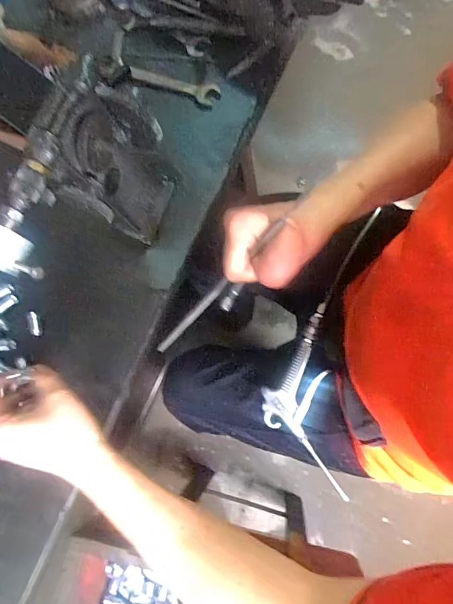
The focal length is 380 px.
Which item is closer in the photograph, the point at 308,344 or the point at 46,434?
the point at 46,434

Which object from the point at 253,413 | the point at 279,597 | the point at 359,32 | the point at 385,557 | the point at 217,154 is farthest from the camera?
the point at 359,32

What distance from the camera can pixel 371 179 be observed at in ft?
1.121

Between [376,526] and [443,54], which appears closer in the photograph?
[376,526]

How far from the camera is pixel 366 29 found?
1197mm

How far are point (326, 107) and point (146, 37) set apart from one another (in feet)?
2.766

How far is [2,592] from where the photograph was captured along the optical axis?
398 millimetres

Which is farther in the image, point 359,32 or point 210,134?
point 359,32

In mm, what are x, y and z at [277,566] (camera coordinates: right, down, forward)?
(37, 193, 278)

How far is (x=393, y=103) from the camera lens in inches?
59.88

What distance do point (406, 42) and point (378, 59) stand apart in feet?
0.314

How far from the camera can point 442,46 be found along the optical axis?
1.337 metres

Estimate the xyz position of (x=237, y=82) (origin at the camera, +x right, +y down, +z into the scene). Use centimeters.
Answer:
(1.5, -29.7, 51.7)

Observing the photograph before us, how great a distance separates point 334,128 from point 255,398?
99.5 cm

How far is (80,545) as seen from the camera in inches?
17.82

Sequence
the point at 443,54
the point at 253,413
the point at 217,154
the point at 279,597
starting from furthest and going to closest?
the point at 443,54 > the point at 253,413 > the point at 217,154 > the point at 279,597

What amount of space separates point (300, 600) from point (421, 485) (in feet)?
0.986

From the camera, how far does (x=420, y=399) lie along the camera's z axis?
0.980 feet

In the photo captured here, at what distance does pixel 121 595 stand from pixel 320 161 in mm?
1113

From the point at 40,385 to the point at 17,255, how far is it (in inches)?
4.80

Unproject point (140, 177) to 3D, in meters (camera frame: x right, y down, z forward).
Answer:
(-0.106, -0.152, 0.466)

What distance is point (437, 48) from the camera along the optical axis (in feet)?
4.395

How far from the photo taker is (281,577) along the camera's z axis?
0.880 feet
